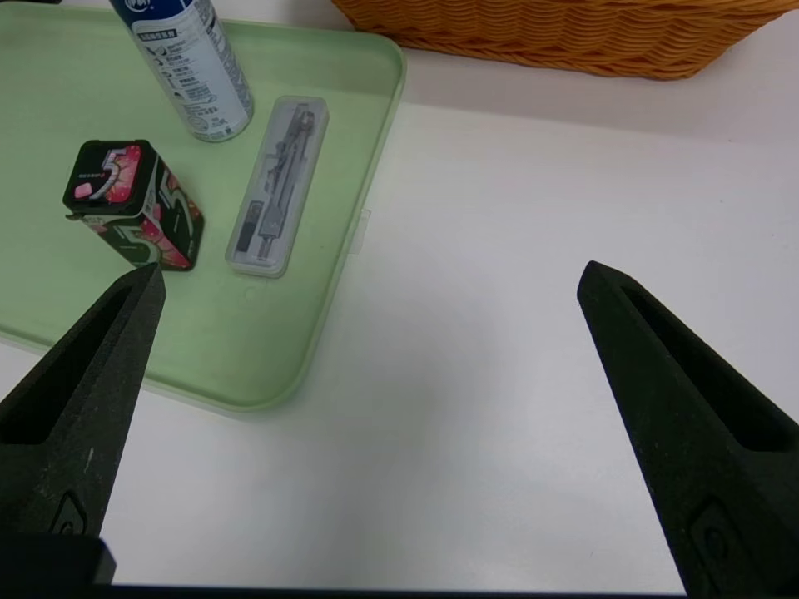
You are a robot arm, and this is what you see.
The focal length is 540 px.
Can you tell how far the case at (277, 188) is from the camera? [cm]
Roughly 33.2 cm.
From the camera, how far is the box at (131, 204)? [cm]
Around 26.5 cm.
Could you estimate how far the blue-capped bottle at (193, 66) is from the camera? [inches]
The depth is 12.1 in.
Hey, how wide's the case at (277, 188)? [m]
The case at (277, 188): about 0.037 m.
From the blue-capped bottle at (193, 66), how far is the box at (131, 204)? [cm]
Somewhere around 9.8 cm.
